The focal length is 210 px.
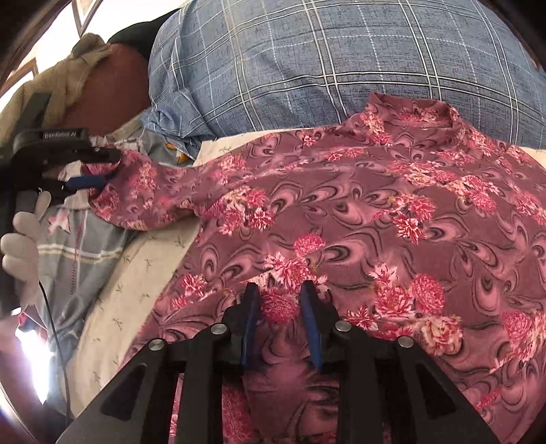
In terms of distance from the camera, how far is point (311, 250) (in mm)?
142

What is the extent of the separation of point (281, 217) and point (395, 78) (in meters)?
0.259

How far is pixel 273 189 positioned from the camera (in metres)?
0.187

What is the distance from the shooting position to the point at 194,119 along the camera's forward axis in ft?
1.149

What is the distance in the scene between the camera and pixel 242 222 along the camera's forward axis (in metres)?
0.183

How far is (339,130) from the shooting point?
0.244m

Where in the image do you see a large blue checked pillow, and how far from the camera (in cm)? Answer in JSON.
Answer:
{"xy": [307, 68], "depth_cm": 24.3}

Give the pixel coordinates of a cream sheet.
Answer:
(137,273)

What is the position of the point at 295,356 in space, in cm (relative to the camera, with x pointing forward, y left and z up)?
(9.5, -1.1, -6.5)

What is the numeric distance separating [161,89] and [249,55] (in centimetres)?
22.1

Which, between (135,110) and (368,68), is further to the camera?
(135,110)

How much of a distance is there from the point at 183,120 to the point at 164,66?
0.541 feet

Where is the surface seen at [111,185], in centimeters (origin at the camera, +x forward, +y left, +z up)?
(26.5, 27.2, 7.5)

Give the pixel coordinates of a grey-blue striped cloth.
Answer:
(74, 260)

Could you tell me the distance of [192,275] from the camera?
16.8 cm

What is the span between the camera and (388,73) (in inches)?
7.73

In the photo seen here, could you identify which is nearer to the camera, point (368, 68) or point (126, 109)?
point (368, 68)

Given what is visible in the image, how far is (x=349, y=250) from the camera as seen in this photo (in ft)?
0.419

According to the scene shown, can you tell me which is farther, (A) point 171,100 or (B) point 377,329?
(A) point 171,100

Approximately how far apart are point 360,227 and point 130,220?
29.9cm
